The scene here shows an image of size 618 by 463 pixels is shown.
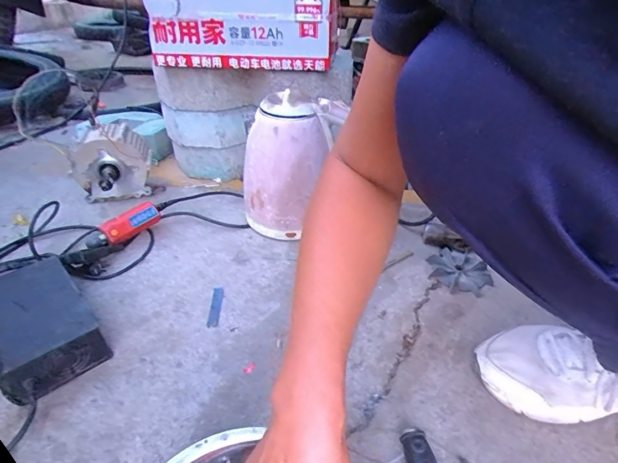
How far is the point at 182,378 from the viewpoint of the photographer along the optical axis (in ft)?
1.446

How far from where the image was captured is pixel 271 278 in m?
0.578

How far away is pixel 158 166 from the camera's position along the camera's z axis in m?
0.873

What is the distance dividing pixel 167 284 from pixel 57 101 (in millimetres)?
792

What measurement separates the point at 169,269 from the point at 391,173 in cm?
39.6

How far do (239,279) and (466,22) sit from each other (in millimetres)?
476

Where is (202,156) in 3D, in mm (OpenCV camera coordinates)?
(-216, -154, 786)

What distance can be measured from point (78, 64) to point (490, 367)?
1.805 m

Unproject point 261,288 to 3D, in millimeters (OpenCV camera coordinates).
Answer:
(-68, 82, 558)

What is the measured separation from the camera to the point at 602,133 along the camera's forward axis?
5.66 inches

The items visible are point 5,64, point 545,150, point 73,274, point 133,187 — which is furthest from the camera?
point 5,64

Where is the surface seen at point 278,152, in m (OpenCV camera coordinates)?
(-0.044, -0.116, 0.565)

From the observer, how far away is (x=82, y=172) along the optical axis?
68.8cm

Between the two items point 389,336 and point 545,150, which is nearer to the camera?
point 545,150

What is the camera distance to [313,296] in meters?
0.297

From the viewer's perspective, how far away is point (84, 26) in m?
1.995

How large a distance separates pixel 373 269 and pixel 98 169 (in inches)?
22.54

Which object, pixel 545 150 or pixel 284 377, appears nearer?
pixel 545 150

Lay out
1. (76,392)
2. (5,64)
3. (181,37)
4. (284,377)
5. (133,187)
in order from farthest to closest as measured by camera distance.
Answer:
(5,64), (133,187), (181,37), (76,392), (284,377)

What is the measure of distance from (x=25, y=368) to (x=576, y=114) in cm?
48.8

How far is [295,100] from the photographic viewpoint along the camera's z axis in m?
0.560

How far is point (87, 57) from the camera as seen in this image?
1.744 meters
